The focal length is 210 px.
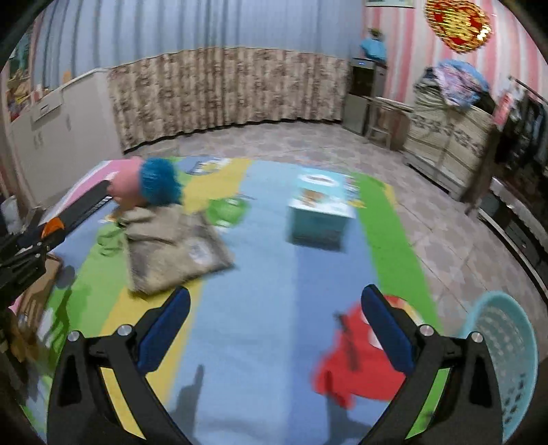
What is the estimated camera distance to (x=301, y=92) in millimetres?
2251

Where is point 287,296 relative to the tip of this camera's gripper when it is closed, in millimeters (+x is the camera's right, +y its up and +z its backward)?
(12, -36, -75)

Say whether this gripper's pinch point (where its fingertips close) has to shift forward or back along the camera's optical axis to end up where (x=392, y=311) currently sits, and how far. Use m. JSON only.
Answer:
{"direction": "back", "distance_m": 0.051}

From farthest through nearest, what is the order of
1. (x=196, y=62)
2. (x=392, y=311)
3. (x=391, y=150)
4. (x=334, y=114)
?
(x=334, y=114)
(x=391, y=150)
(x=196, y=62)
(x=392, y=311)

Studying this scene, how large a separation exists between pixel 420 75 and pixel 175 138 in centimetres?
288.2

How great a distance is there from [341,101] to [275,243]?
292.9 centimetres

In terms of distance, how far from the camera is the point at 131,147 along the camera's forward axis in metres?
1.75

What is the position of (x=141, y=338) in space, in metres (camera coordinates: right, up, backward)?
(-0.051, -0.044, -0.061)

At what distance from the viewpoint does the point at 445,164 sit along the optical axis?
1356mm

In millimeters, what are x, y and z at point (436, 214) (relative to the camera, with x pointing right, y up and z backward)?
(1150, 72, -1183)

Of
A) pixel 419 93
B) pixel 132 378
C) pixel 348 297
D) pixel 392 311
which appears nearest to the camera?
pixel 132 378

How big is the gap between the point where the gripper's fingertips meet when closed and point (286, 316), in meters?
0.08

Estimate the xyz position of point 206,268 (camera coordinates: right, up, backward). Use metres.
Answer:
(-0.073, -0.046, -0.213)

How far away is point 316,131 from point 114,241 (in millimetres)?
2421

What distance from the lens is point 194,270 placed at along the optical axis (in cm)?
20.7

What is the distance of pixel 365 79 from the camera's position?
1.98 m

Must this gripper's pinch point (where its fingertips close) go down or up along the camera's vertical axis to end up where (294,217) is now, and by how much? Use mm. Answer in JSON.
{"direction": "up", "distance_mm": 44}

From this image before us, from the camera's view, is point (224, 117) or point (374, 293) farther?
point (224, 117)

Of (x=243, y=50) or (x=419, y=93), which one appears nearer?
(x=419, y=93)

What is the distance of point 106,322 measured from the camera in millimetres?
153

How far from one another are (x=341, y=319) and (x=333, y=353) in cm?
3.7

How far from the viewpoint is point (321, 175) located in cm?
30.3

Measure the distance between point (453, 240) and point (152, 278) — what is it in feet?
4.93

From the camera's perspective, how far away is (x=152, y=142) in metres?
1.92

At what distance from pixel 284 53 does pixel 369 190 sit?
7.811 feet

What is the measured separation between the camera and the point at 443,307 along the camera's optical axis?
66.1 cm

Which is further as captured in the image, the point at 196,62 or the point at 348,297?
the point at 196,62
